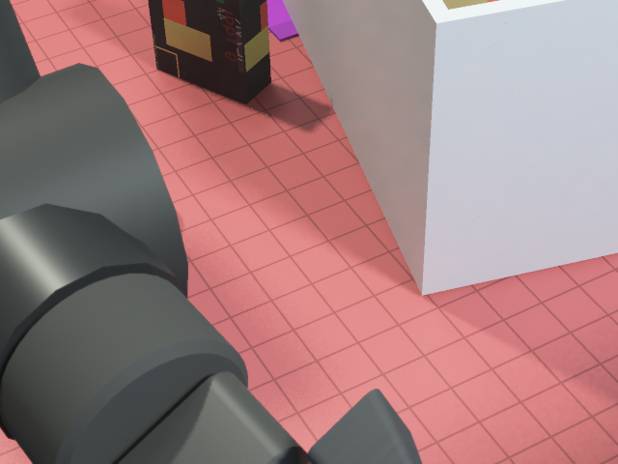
pixel (415, 174) z distance from camera:
64.2 cm
pixel (563, 170) ↔ pixel (504, 236) distance:
4.7 cm
closer one (pixel (563, 170), pixel (43, 295)):
pixel (43, 295)
